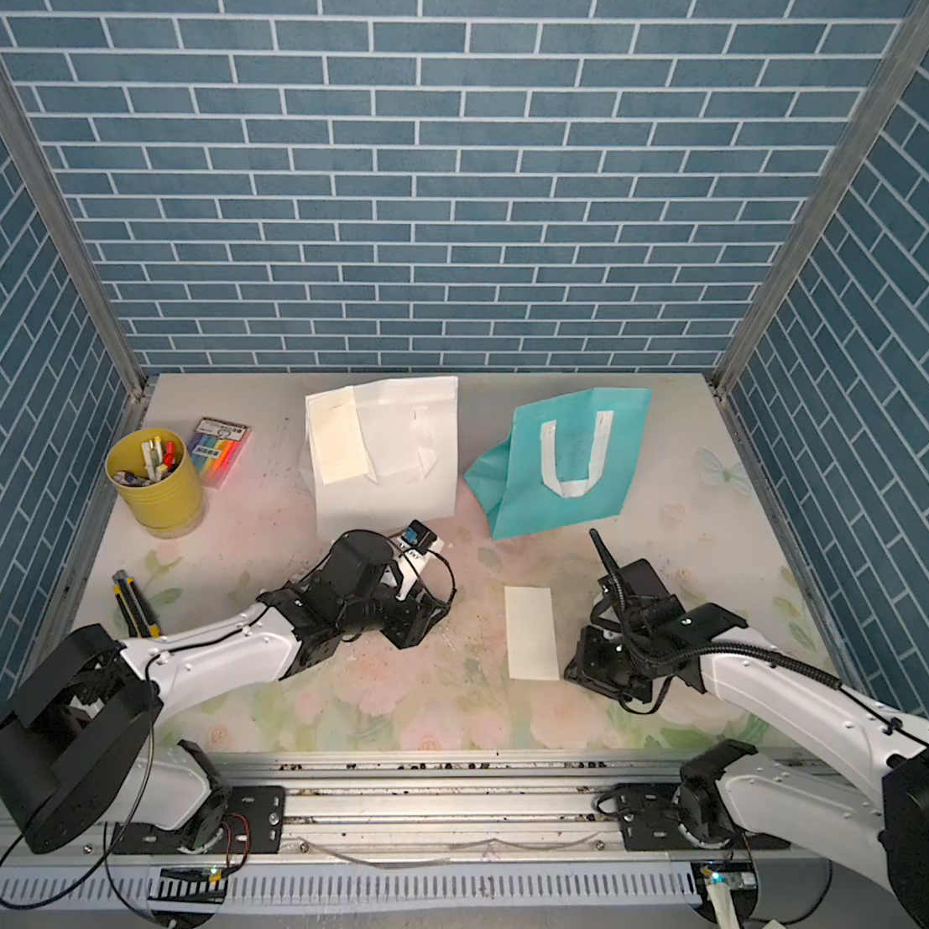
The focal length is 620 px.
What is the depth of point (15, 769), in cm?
43.0
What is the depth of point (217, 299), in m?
1.126
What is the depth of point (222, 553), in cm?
98.6
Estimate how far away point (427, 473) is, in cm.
96.2
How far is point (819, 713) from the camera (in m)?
0.498
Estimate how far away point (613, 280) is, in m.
1.092
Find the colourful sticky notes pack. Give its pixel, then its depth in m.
(216, 446), 1.110 m
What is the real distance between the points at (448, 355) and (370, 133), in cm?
46.1
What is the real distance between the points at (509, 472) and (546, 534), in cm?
17.7
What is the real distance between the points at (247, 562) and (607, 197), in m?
0.809
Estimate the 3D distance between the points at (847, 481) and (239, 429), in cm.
99.6
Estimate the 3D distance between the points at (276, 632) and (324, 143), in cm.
68.9
